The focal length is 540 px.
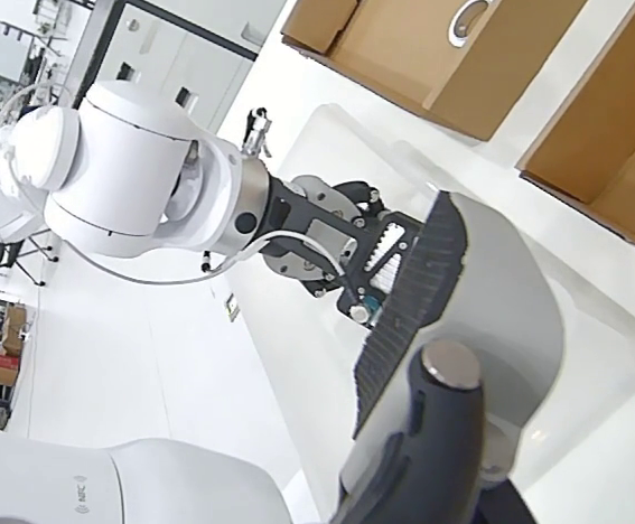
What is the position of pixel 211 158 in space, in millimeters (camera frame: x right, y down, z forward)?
(-72, -65, 341)

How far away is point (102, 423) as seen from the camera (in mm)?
3081

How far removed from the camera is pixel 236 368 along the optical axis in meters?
2.103

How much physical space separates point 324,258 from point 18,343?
592.5 cm

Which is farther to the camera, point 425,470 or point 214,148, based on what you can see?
point 214,148

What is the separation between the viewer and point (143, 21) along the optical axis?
0.975 metres

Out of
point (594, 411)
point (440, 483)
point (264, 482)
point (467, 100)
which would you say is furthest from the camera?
point (264, 482)

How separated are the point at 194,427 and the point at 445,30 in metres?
2.072

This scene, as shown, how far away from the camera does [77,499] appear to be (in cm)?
45.1

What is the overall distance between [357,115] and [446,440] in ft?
1.872

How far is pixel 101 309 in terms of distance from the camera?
3636 mm

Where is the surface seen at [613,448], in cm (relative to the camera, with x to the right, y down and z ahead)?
(15.9, 10.4, 34.8)

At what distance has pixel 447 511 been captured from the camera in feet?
0.231

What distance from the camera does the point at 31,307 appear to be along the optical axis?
5342mm

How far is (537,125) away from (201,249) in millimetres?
270

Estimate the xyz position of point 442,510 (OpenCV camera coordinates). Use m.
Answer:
(0.014, 0.029, 0.070)

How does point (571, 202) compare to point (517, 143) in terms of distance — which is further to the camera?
point (517, 143)

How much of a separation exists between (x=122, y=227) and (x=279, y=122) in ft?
1.562

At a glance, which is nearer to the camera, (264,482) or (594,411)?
(594,411)

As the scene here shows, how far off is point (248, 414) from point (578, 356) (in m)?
1.729

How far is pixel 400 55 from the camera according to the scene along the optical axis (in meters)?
0.582

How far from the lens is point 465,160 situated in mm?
483

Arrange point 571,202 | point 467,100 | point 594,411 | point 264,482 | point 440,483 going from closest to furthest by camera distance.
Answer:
point 440,483 → point 571,202 → point 594,411 → point 467,100 → point 264,482
